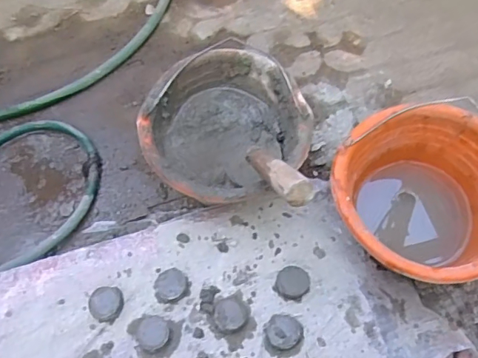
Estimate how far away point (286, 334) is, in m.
0.63
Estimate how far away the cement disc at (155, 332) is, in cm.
64.3
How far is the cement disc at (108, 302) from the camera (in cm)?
66.3
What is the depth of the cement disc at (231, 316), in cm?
65.4
